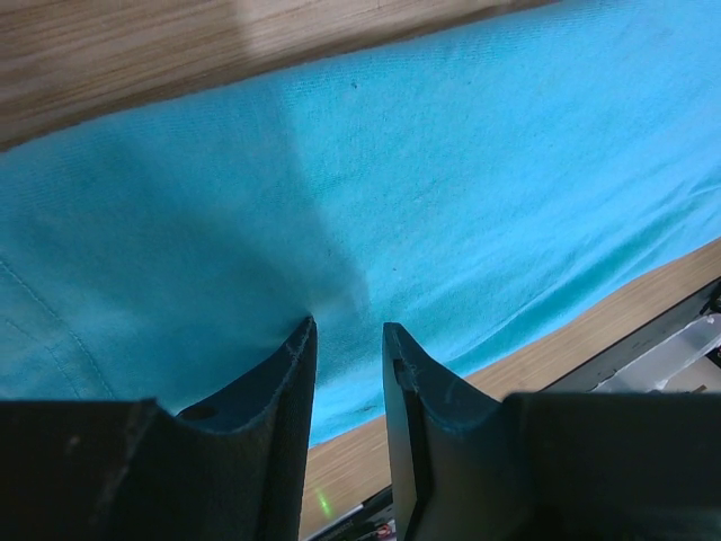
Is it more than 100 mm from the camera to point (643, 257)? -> yes
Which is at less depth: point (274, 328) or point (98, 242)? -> point (98, 242)
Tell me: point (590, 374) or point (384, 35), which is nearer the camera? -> point (384, 35)
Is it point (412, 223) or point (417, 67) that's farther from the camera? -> point (412, 223)
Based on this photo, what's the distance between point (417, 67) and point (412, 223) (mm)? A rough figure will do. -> about 51 mm
